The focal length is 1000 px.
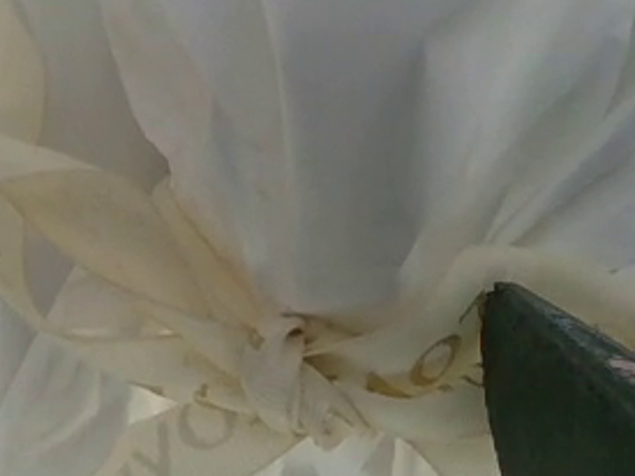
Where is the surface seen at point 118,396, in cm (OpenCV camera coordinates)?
(-3.5, 2.8, 17.3)

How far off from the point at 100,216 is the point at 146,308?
17 mm

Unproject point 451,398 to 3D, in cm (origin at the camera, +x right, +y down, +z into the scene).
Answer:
(2.1, 2.6, 16.5)

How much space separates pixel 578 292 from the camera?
0.169m

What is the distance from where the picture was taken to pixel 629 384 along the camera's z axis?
106 millimetres

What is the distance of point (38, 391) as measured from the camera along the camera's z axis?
0.571 ft

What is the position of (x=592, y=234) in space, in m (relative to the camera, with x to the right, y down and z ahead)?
(0.045, -0.001, 0.170)

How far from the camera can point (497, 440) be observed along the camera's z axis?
0.471 ft

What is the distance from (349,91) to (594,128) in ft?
0.138

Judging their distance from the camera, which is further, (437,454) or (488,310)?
(437,454)

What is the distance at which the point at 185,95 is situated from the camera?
15.6cm

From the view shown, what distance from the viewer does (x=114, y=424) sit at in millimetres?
175

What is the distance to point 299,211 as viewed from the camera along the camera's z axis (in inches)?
6.08

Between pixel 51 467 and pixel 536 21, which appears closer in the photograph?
pixel 536 21

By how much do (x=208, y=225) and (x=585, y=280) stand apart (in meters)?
0.063

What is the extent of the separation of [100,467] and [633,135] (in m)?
0.105

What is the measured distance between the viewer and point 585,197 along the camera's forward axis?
16.8 centimetres

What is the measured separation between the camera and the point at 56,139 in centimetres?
17.2

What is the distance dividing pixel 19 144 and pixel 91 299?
0.094 ft

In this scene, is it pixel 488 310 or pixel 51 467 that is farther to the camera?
pixel 51 467
